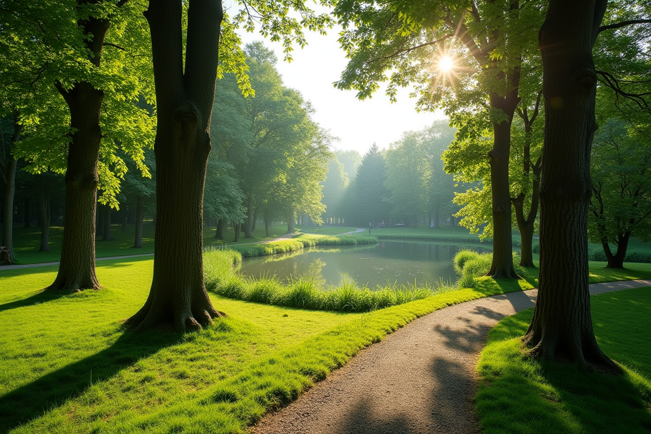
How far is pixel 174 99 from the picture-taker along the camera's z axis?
204 inches

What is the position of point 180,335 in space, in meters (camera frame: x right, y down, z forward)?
(-2.30, 1.88, 4.85)

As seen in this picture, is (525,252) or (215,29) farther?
(525,252)

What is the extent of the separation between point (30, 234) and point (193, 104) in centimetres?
2923

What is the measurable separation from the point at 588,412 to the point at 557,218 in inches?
88.9

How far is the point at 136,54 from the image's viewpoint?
29.5 ft

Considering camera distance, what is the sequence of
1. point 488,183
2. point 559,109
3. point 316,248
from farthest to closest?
point 316,248
point 488,183
point 559,109

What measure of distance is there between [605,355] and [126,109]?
10609mm

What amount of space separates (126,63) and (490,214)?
14994mm

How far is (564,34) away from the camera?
402cm

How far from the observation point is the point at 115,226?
3388cm

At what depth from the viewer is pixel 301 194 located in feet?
100

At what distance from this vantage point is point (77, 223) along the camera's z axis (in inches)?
296

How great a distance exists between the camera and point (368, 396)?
3.42m

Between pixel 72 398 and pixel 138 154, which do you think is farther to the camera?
pixel 138 154

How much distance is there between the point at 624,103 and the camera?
10.3 m

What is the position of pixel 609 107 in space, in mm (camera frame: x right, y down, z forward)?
(9228, -3570, 9930)

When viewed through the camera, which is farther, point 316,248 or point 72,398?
point 316,248

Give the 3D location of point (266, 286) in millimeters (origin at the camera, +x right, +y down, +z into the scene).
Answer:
(-1821, 2137, 9367)

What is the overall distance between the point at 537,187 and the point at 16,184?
31.2 m

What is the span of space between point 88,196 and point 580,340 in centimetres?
1011

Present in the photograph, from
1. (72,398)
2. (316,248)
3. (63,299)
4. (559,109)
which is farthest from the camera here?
(316,248)

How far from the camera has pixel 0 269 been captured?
11281 millimetres
